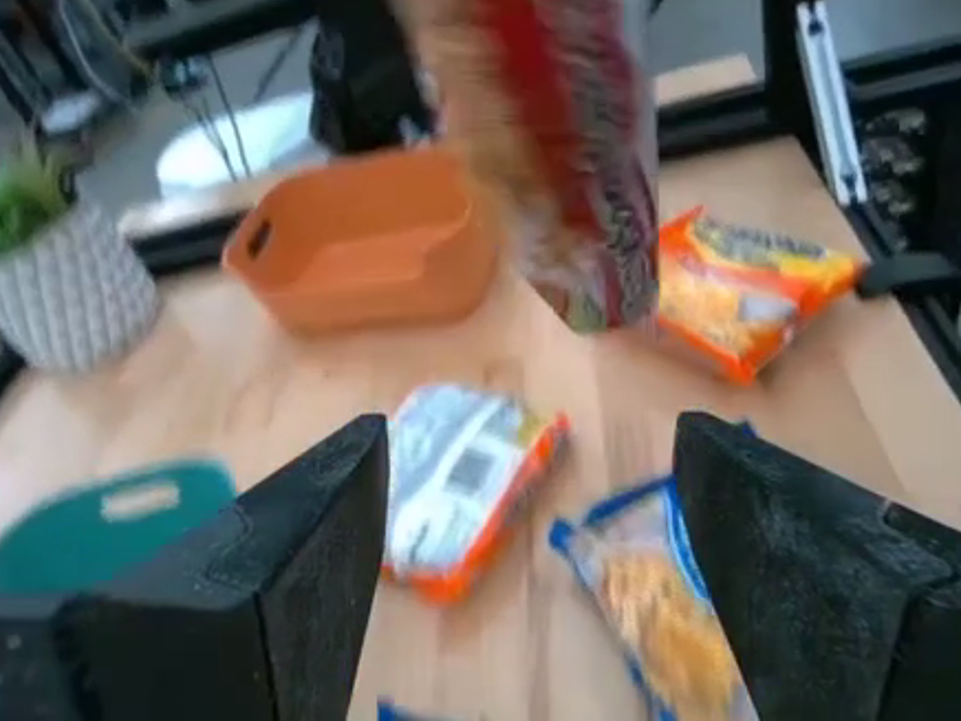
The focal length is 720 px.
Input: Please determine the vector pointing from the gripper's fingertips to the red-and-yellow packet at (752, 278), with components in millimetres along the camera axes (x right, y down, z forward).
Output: (163, -51, 328)
